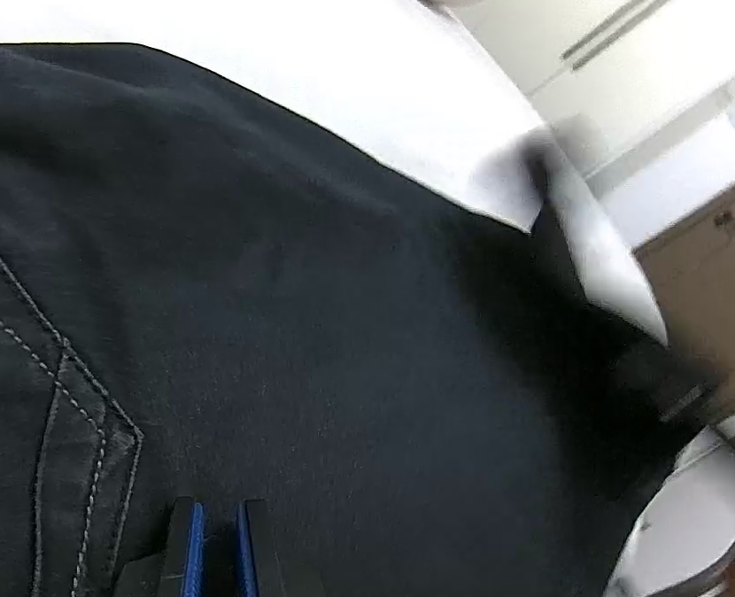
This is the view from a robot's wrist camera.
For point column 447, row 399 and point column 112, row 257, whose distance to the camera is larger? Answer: Point column 447, row 399.
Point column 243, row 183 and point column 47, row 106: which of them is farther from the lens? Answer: Point column 243, row 183.
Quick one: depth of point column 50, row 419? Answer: 10.1cm.
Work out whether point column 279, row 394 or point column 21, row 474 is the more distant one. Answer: Point column 279, row 394.
